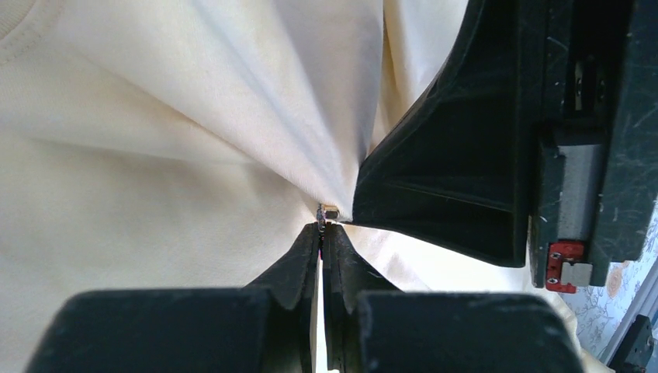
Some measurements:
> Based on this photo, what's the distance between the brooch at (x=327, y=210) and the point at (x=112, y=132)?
0.089 m
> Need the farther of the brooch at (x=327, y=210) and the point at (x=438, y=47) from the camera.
The point at (x=438, y=47)
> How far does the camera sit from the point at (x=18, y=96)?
0.112 m
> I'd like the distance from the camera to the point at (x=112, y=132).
0.126 m
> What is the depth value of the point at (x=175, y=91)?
0.129 m
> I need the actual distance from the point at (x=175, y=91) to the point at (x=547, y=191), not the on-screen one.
0.130 m
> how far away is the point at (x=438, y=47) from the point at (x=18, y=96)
0.201 m
